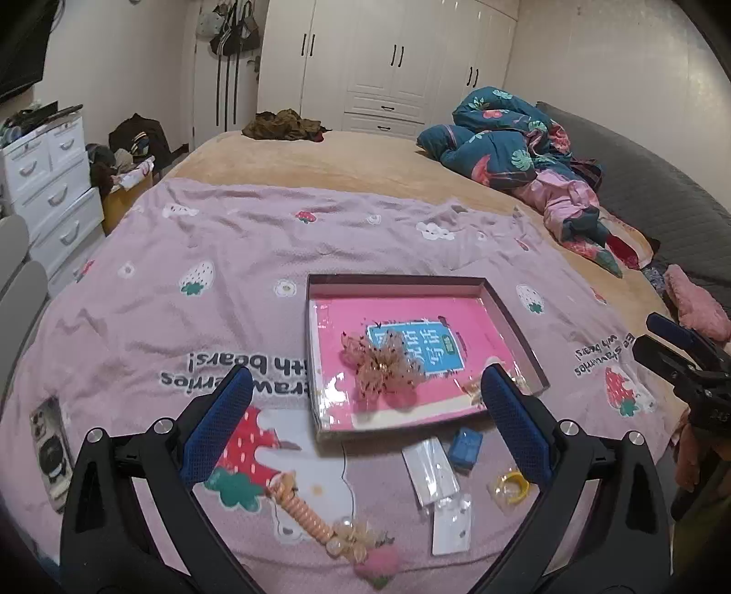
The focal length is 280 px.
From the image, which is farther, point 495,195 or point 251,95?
point 251,95

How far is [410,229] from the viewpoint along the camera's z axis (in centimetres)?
60.0

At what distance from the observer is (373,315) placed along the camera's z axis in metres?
0.40

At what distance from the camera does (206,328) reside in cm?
31.9

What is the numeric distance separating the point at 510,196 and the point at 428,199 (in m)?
0.53

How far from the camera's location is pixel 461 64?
6.386ft

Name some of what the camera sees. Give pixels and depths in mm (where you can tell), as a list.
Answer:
- coiled hair tie [299, 510]
- tan blanket [343, 160]: 994 mm
- bag [512, 486]: 225 mm
- spotted mesh scrunchie [384, 365]
- bundled floral duvet [507, 137]: 1012 mm
- shallow brown tray [479, 330]: 415 mm

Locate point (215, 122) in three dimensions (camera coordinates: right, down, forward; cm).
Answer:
(-168.1, -189.6, 242.0)

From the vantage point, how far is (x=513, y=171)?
1.00 meters

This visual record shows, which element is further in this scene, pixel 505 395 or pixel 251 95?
pixel 251 95

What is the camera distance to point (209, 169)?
0.77m

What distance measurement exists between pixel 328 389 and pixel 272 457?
4.01 inches

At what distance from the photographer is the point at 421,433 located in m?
0.27

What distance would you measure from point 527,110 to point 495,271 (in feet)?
3.72

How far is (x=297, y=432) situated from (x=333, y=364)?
96 millimetres

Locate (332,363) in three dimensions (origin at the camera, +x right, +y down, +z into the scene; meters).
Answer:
(-0.040, 0.087, 0.331)

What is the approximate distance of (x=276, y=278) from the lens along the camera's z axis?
16.31 inches

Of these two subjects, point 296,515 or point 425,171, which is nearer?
point 296,515
